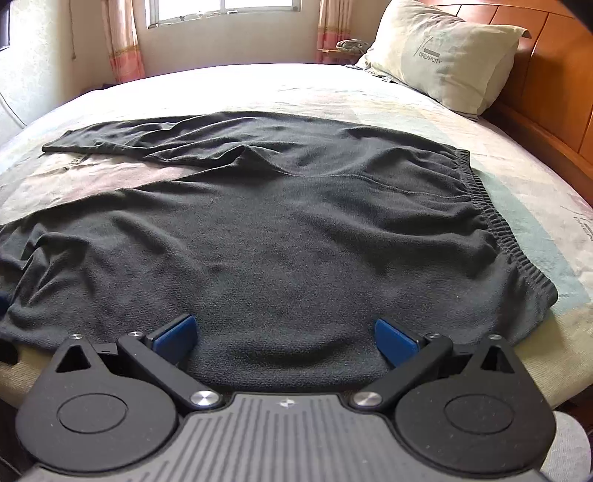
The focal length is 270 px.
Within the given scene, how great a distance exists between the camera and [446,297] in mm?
160

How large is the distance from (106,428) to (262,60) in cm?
259.1

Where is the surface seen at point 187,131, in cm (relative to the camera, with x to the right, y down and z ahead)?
(-15.1, -19.0, 37.4)

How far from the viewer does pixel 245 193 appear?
0.774 feet

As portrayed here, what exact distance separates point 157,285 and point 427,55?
0.89 m

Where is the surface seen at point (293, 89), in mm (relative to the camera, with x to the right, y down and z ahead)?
(17, -397, 576)

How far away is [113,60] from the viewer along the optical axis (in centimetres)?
169.6

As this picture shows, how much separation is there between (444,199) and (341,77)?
800 millimetres

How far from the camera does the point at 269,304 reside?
15.8 centimetres

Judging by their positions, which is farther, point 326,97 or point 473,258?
point 326,97

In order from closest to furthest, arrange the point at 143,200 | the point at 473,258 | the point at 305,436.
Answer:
the point at 305,436 → the point at 473,258 → the point at 143,200

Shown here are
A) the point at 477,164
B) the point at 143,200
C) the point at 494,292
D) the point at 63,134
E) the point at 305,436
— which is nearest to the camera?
the point at 305,436

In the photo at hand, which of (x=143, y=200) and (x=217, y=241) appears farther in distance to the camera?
(x=143, y=200)

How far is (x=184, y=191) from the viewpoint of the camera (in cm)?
24.0

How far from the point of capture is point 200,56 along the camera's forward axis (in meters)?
1.89

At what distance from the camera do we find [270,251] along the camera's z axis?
187mm

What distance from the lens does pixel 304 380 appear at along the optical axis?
12.5 centimetres

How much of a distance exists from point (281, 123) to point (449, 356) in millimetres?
383

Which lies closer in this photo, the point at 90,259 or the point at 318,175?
the point at 90,259

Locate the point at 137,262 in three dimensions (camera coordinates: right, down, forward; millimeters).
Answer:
(-107, 5, 179)

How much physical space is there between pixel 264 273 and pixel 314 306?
39mm

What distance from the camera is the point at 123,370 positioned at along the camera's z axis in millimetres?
75

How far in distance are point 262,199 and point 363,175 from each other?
9.9 centimetres
